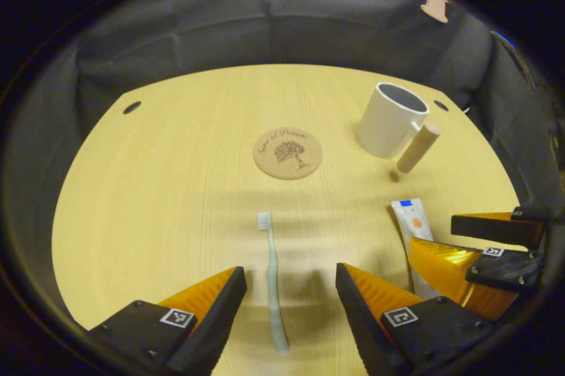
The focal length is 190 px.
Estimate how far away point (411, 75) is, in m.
0.520
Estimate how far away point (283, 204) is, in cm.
22.5
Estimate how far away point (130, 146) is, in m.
0.260
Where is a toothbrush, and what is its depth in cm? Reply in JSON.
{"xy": [263, 216], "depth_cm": 21.4}
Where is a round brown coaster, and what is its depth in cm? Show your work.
Position in the image: (287, 152)
Opposite edges: (253, 153), (321, 153)
Size in the image = 321 - 253 = 68 px
Actual size ≈ 9.5 cm
Distance = focal length * actual size / size in the image = 190 * 9.5 / 68 = 26.5 cm
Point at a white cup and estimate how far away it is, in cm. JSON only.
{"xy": [396, 112], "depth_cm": 19.8}
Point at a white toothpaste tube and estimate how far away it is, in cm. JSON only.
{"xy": [409, 211], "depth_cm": 20.8}
